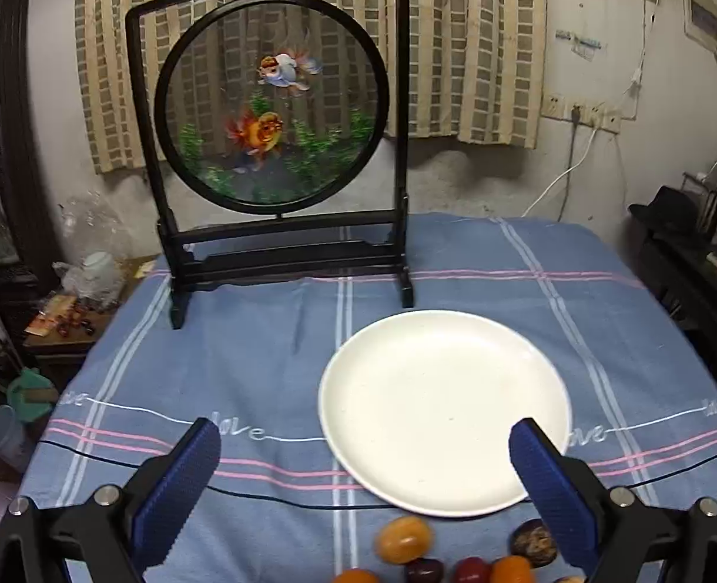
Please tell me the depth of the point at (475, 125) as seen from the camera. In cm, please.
85.5 cm
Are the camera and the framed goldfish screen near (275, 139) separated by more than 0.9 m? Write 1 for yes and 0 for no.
0
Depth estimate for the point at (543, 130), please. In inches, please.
38.7 in
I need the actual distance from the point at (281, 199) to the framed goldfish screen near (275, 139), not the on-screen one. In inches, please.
3.4 in
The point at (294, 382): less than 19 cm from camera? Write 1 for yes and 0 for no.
0
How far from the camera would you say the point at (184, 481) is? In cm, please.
7.8 cm
